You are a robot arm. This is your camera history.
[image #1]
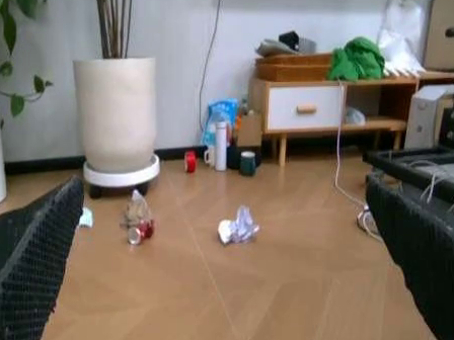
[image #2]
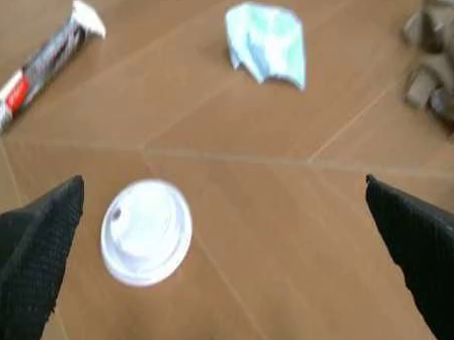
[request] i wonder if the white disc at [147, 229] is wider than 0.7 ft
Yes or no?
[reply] no
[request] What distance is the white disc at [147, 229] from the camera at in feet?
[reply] 1 ft
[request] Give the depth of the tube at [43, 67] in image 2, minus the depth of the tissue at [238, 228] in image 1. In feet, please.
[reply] -3 ft
